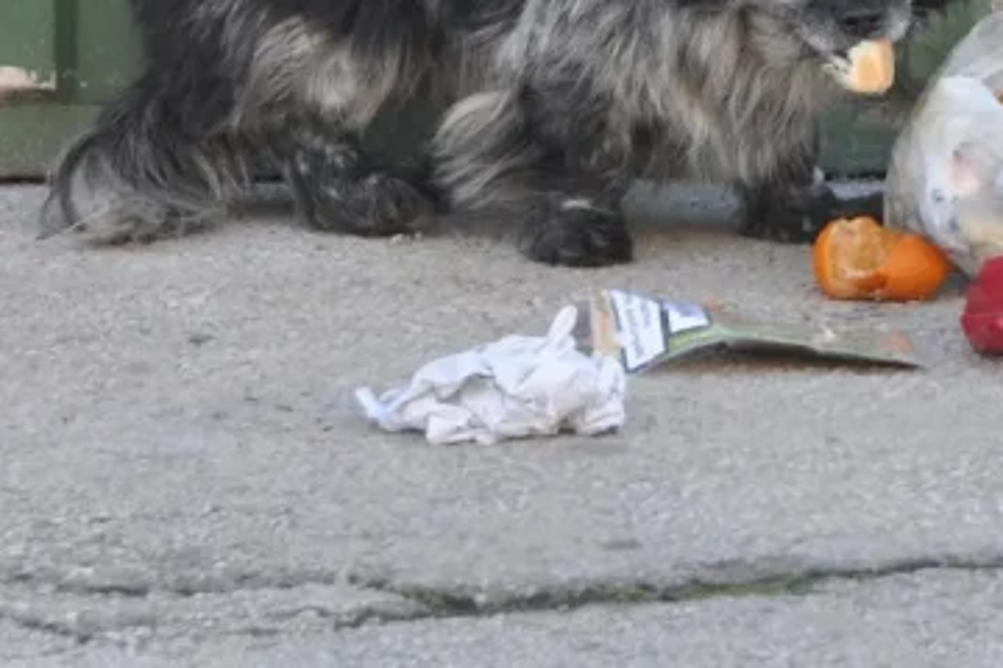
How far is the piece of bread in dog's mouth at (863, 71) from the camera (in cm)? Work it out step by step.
Opposite edges: (838, 74), (896, 74)
True span ~ 7.4 cm
Span in pixels = 896 - 838 = 58 px
Focal length ~ 7210 px
Distance = focal length * true span / span in pixels = 7210 * 7.4 / 58 = 919.9 cm
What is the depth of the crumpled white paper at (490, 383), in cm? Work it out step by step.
Opposite edges: (356, 402), (580, 313)
True span ~ 27.0 cm
Span in pixels = sqrt((580 - 356)**2 + (402 - 313)**2) = 241 px
Distance = focal length * true span / span in pixels = 7210 * 27.0 / 241 = 807.8 cm
